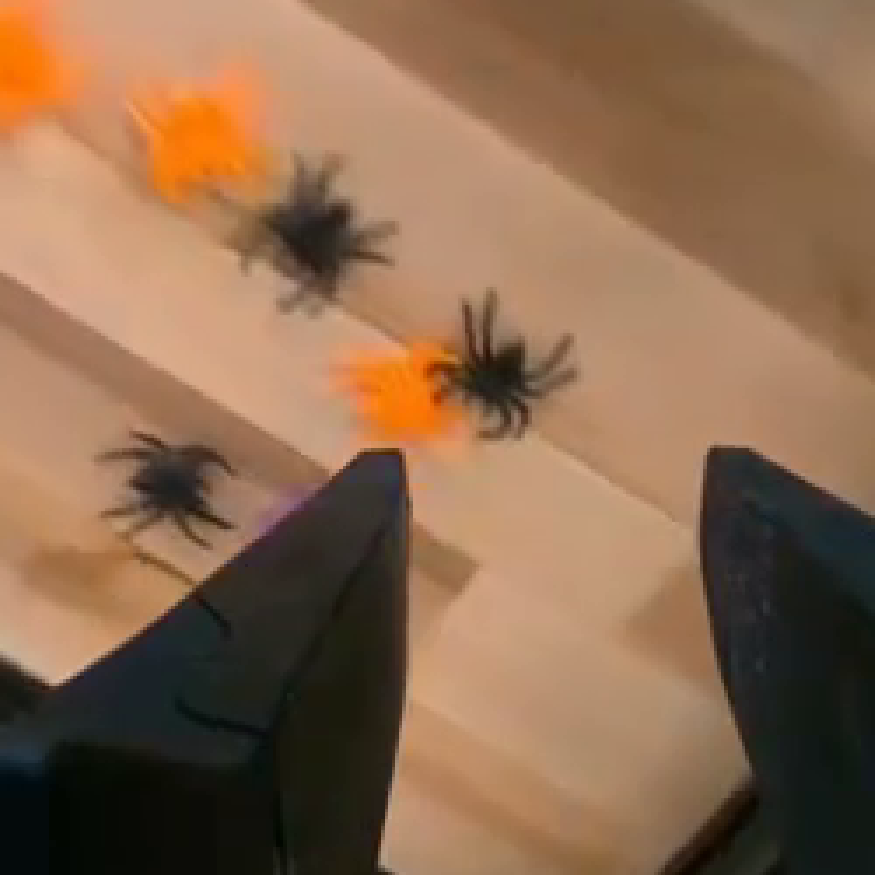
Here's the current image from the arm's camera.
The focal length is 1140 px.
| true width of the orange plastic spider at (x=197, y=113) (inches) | 0.9 |
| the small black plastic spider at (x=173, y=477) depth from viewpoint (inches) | 10.7 |
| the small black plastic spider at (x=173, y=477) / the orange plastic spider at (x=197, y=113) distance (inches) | 3.5 |
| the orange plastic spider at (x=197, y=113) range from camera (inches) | 9.5 |
